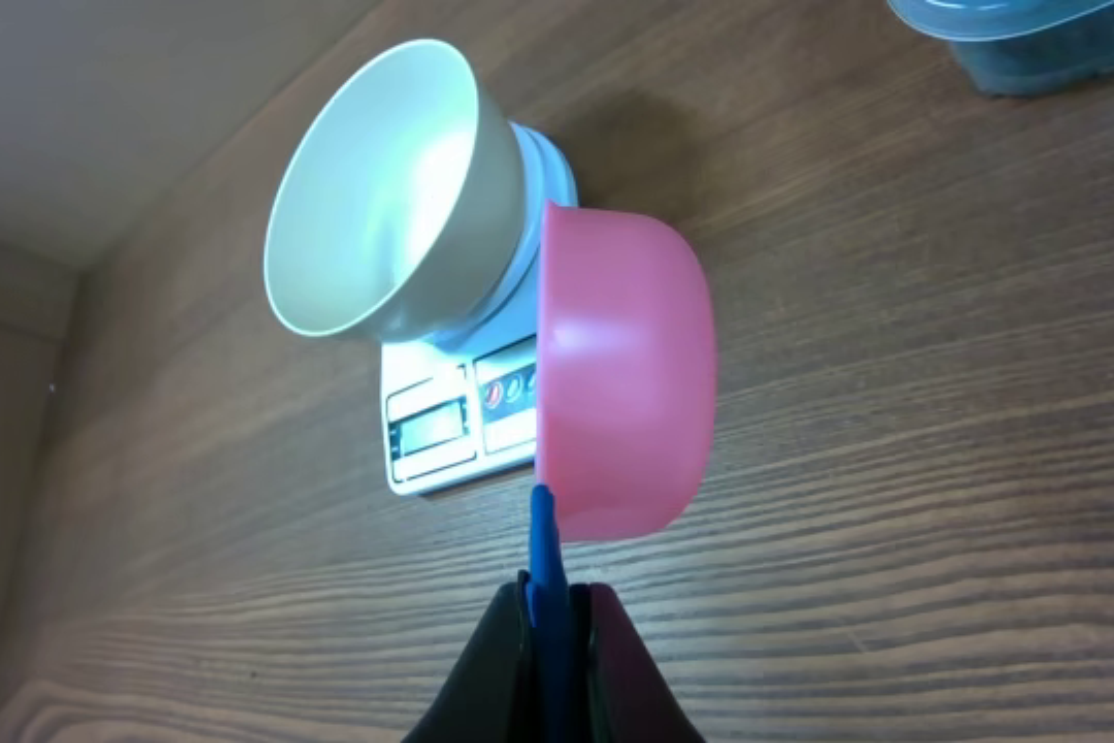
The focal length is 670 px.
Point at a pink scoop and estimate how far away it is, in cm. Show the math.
Position in the image: (628, 339)
Opposite edges: (626, 213), (626, 537)
Size in the image = 537 − 213 = 324 px
Real size ≈ 6.5 cm
Depth = focal length × real size ÷ size in the image = 670 × 6.5 ÷ 324 = 13.4 cm
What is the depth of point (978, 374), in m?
0.246
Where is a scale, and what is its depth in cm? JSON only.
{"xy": [456, 374], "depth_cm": 38.1}
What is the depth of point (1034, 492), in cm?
22.6
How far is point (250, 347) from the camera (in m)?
0.582
